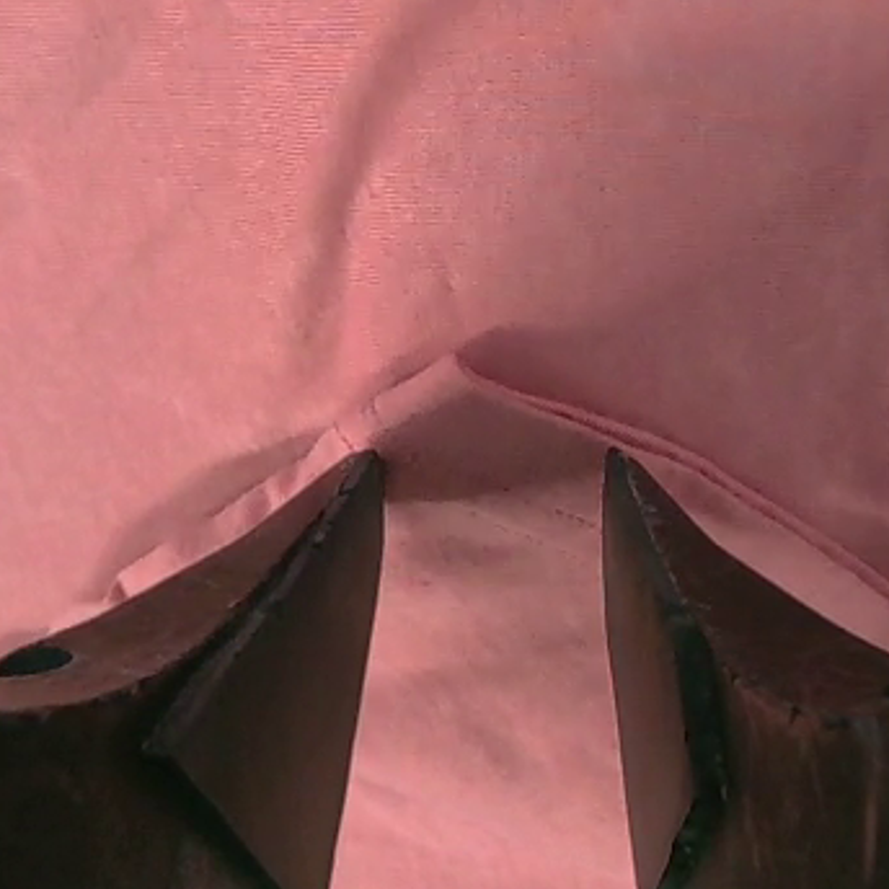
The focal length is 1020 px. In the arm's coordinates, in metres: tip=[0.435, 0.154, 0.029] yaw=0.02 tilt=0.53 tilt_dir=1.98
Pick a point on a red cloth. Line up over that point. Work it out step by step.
Red cloth: pixel (810, 120)
Where the gripper would land: (503, 451)
Offset right in the picture ~ 0.041 m
Offset up in the picture ~ 0.051 m
Picture right, in the arm's axes = (cos(yaw), sin(yaw)) = (cos(0.02), sin(0.02)) = (1.000, 0.020)
Picture up, in the arm's axes = (-sin(yaw), cos(yaw)) = (-0.020, 1.000)
Move = offset right * picture right + offset up * picture up = 0.041 * (1.000, 0.020) + 0.051 * (-0.020, 1.000) = (0.040, 0.052) m
Goal = tip + move = (0.435, 0.154) + (0.040, 0.052) = (0.475, 0.206) m
Length of the move = sqrt(0.040**2 + 0.052**2) = 0.066 m
Lined up before the move (within 0.02 m)? 0.066 >= 0.02, so no
